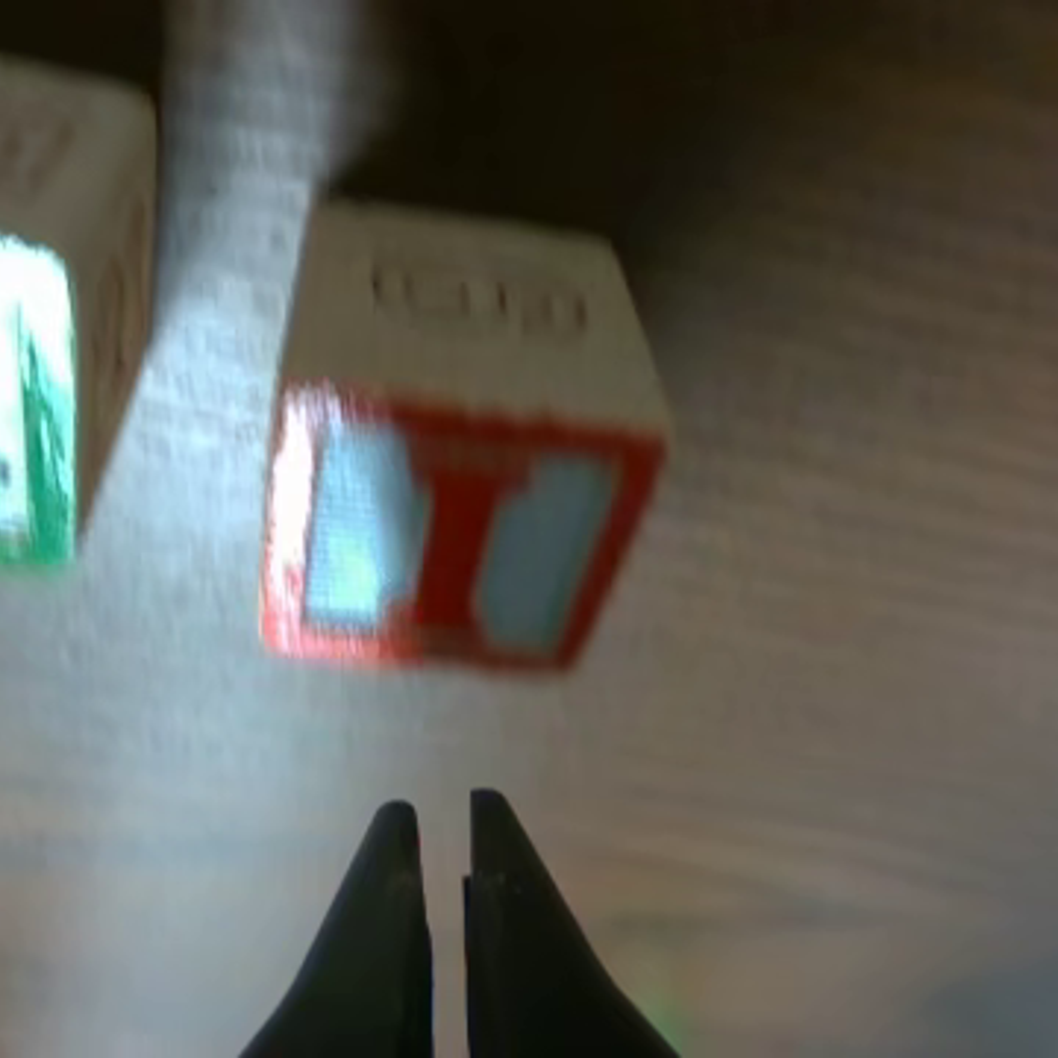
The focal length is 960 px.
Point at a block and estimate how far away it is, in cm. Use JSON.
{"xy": [471, 421], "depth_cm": 6.8}
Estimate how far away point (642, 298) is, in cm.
9.6
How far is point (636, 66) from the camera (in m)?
0.081
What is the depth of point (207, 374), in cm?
10.2
